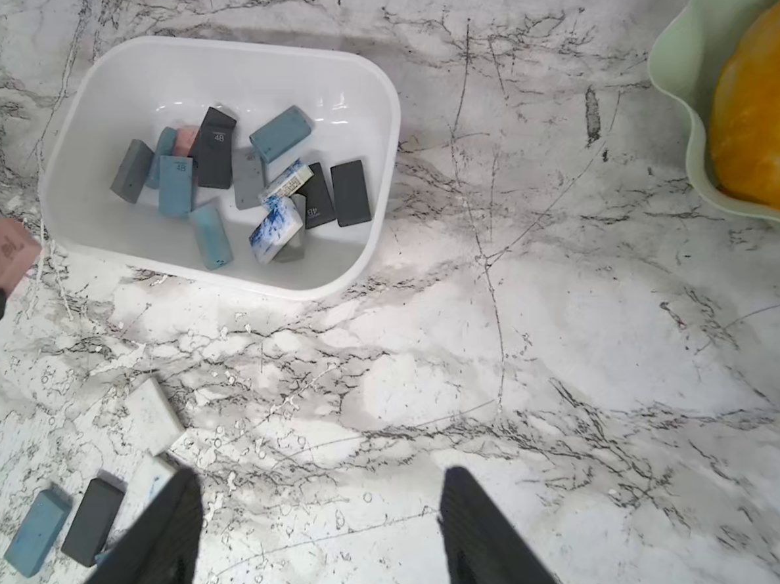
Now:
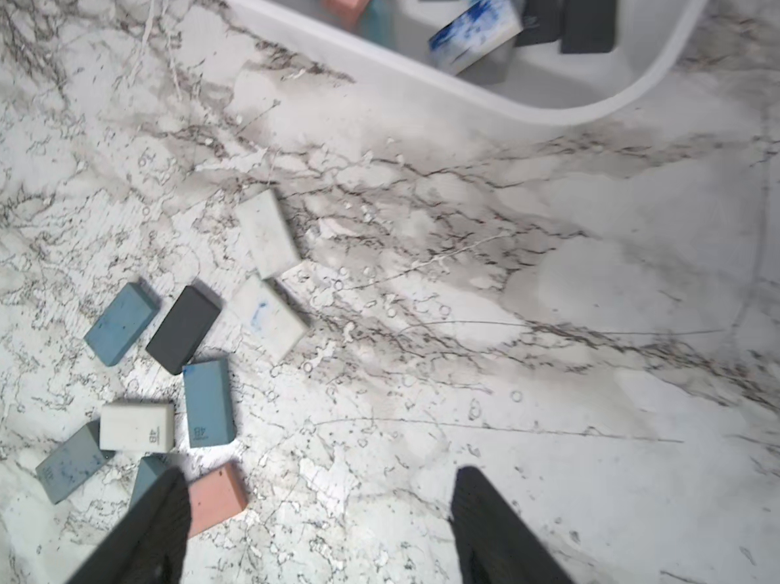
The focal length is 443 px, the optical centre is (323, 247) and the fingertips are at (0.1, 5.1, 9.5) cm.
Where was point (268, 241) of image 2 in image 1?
[154, 421]
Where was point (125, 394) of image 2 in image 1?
out of view
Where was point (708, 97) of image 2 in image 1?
[441, 236]
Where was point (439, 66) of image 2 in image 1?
[259, 256]
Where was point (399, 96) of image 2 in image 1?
[236, 285]
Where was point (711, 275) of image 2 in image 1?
[475, 361]
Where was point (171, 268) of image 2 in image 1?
[78, 467]
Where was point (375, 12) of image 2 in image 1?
[207, 226]
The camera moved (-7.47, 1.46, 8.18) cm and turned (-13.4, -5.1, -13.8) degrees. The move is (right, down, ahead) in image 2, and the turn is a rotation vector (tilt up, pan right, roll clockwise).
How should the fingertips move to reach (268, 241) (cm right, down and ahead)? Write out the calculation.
Same point in image 1: (154, 421)
Lens distortion: small
Corrected for the turn = (154, 421) rotated by (13.4, 5.1, 13.8) degrees = (183, 271)
Disparity in x = 183 - 268 = -85 px
Pixels from centre = 183 - 323 = -140 px
Depth = (focal length * move right - pixels from centre * move ahead) / disparity = (443 * (-7.47) - (-140) * 8.18) / (-85) = (-3309.21 - (-1145.2)) / (-85) = -2164.01 / (-85) = 25.5 cm
Right of the camera = (x - centre x) * depth / focal length = (268 - 323) * 25.5 / 443 = -3.2 cm
Down from the camera = (y - centre y) * depth / focal length = (241 - 247) * 25.5 / 443 = -0.3 cm
Offset = (right, down, depth) - fingertips = (-3.2, -0.3, 25.5) - (0.1, 5.1, 9.5) = (-3.3, -5.4, 16.0) cm
If I closed now, would that point be between the fingertips? no
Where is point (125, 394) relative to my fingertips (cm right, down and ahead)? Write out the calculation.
Same point in image 1: out of view, so can't triangulate
Depth by eye ≈ 28.0 cm
Right of the camera ≈ -12.5 cm
Down from the camera ≈ 8.6 cm
Offset = (right, down, depth) - fingertips = (-12.5, 8.6, 28.0) - (0.1, 5.1, 9.5) = (-12.6, 3.5, 18.5) cm
If I closed now, would that point be between the fingertips? no
